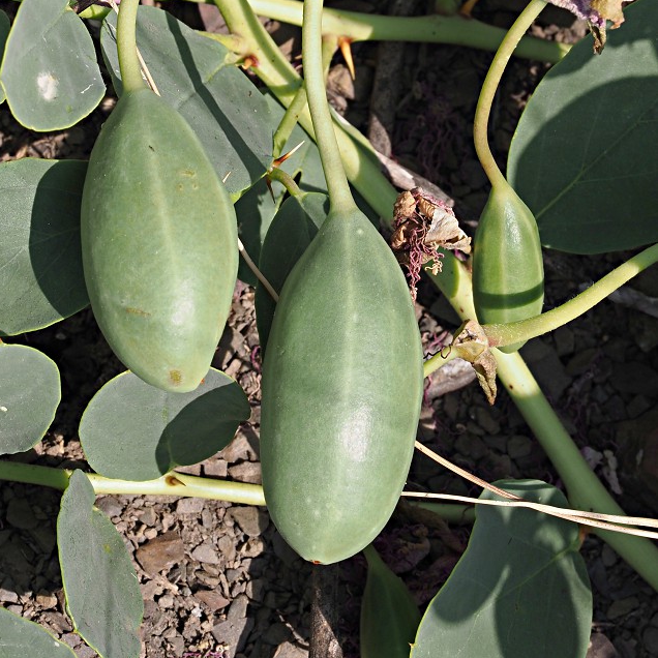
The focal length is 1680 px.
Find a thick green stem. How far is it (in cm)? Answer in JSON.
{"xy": [404, 26], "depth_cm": 26.1}
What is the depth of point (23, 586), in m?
0.244
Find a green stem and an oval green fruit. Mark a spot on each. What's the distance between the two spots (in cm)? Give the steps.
Green stem: pixel (65, 475), depth ≈ 23.7 cm
Oval green fruit: pixel (338, 393), depth ≈ 19.4 cm
Difference across the image ≈ 4.0 cm
Depth difference = 23.7 − 19.4 = 4.3 cm
Total distance = √(difference across the image² + depth difference²) = √(4.0² + 4.3²) = 5.9 cm
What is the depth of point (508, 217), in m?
0.223
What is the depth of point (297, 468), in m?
0.196
